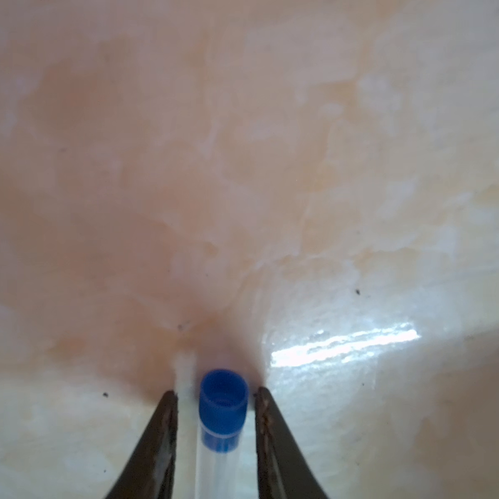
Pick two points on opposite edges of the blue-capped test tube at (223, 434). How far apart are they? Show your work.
Physical size: about 1.3 cm
Edges: (198, 433), (239, 435)
Apparent size = sqrt((239 - 198)^2 + (435 - 433)^2) = 41 px
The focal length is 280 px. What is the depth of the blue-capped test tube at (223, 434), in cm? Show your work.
Distance = focal length * physical size / apparent size = 280 * 1.3 / 41 = 8.9 cm
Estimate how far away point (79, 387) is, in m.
0.098
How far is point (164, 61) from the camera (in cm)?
6.9
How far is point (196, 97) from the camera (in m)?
0.071
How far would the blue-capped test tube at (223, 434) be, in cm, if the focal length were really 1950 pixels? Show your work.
Distance = focal length * physical size / apparent size = 1950 * 1.3 / 41 = 61.8 cm
